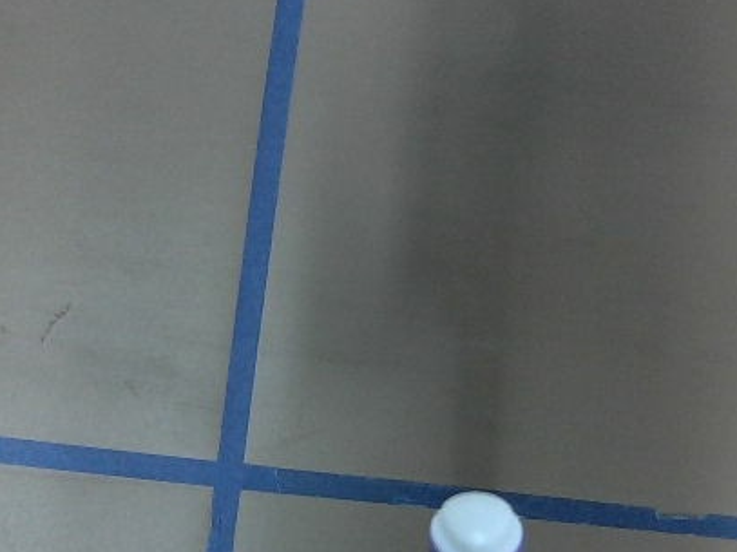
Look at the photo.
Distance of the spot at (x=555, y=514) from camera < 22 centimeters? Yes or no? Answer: No.
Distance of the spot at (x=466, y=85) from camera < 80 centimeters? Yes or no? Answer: Yes.
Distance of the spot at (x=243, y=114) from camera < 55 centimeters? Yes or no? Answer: Yes.
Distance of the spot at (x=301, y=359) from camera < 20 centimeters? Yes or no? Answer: No.
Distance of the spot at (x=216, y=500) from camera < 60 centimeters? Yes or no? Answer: Yes.
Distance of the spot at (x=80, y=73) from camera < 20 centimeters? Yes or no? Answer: No.
